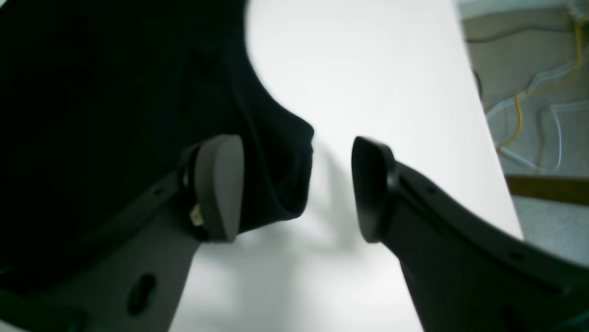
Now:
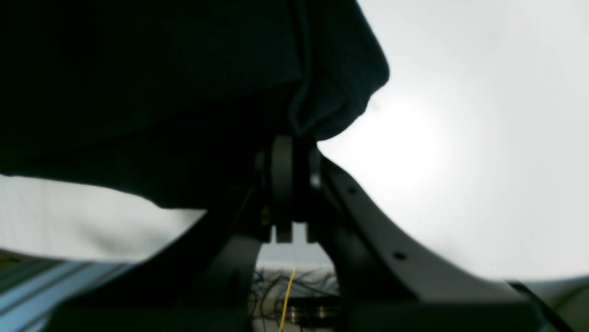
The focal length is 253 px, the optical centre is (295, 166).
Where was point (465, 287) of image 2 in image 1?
on the gripper
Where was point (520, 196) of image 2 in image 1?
out of view
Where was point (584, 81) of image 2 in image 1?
out of view
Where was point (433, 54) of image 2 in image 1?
out of view
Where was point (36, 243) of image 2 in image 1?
out of view
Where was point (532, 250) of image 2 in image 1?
out of view
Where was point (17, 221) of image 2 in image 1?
out of view
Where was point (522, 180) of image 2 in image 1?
out of view
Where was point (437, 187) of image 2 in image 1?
out of view
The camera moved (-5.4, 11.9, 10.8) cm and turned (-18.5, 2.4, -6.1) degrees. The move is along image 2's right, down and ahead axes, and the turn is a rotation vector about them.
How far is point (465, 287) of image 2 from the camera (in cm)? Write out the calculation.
Match in image 1: it moves with the camera, so can't triangulate
Estimated depth ≈ 4.8 cm
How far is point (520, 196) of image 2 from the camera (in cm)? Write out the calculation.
Match in image 1: out of view, so can't triangulate
Estimated depth ≈ 11.4 cm
